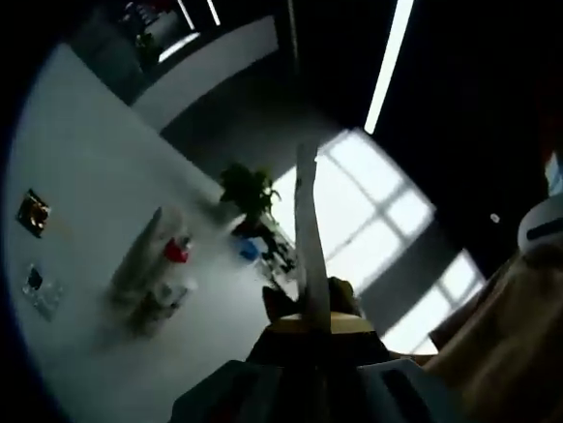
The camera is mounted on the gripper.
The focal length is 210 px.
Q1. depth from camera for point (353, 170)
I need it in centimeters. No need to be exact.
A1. 242 cm

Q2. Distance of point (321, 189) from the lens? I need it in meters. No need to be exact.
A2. 2.42 m

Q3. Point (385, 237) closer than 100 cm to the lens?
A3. No

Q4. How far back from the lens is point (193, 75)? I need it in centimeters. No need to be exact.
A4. 203 cm

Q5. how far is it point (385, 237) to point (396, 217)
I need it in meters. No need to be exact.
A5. 0.29 m

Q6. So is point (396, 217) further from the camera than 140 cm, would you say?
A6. Yes

